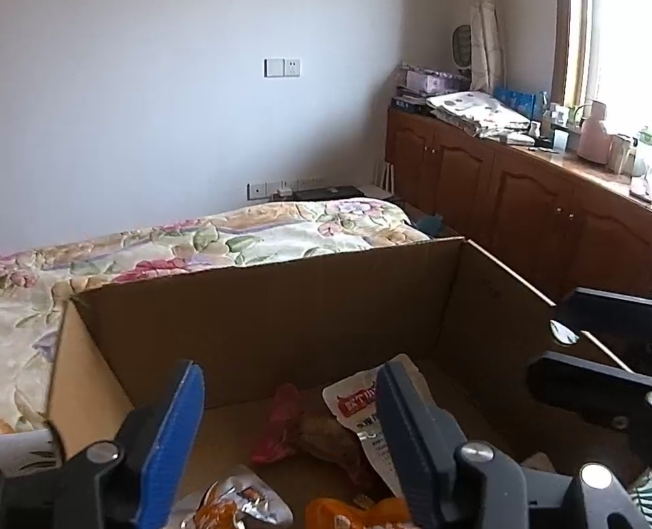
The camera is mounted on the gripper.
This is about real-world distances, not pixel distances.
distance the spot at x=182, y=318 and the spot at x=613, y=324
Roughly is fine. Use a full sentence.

Taking depth into account, the spot at x=182, y=318 and the spot at x=613, y=324 are 250 mm apart.

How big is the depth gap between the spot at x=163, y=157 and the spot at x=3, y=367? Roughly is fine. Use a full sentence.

The camera's distance to the spot at x=163, y=157 is greater than its distance to the spot at x=3, y=367 by 1153 mm.

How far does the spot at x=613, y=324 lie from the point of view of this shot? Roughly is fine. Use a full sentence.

The spot at x=613, y=324 appears at a camera distance of 149 mm.

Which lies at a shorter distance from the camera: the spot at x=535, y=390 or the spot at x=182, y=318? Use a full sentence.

In this photo, of the spot at x=535, y=390 and the spot at x=182, y=318, the one closer to the camera is the spot at x=535, y=390.

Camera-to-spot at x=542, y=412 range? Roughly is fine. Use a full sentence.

Looking through the camera, the spot at x=542, y=412 is about 264 mm away.

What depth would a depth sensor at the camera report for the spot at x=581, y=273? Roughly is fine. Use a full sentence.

The camera sees the spot at x=581, y=273 at a depth of 1251 mm.

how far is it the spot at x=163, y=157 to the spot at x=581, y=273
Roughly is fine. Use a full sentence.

The real-world distance between the spot at x=163, y=157 and the spot at x=581, y=273 is approximately 1751 mm.

